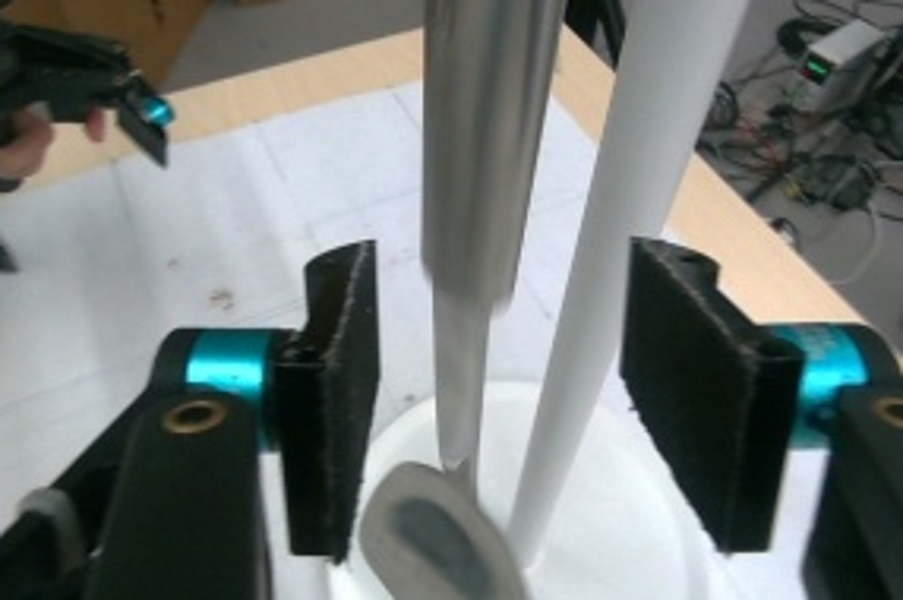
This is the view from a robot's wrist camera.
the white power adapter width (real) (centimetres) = 14.4
